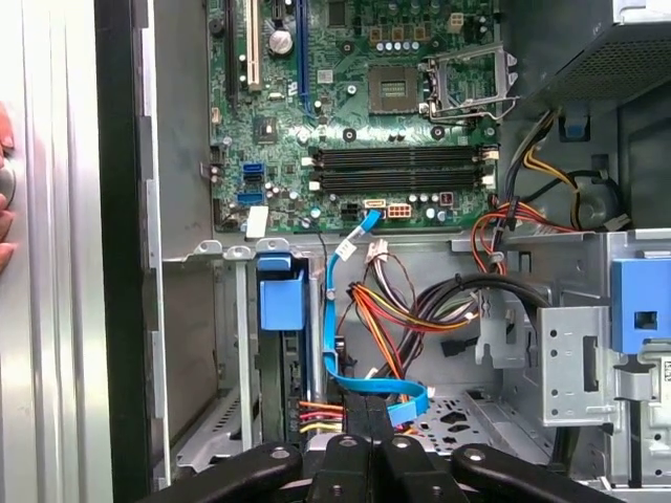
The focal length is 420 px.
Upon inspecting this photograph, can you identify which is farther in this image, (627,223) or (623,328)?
(627,223)

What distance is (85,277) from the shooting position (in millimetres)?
386

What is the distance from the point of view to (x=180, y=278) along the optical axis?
0.299m

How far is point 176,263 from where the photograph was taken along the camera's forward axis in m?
0.223

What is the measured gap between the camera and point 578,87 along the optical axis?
0.294m

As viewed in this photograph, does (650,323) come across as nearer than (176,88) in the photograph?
Yes

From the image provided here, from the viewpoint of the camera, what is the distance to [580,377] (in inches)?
8.29

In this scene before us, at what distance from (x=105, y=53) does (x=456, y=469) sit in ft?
0.765

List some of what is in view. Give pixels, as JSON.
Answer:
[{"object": "blue cable", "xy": [330, 315]}]

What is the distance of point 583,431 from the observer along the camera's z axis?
231 millimetres

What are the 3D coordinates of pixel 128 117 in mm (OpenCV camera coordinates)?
(-102, -69, 203)

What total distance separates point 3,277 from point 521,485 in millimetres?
460

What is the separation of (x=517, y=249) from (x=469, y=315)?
65 millimetres

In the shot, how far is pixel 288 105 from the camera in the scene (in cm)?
35.9

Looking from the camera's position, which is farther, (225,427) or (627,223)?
(627,223)

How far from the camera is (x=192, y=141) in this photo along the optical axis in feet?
1.071

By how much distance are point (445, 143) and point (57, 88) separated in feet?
1.179

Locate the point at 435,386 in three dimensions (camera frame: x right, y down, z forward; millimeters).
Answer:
(91, 117, 375)
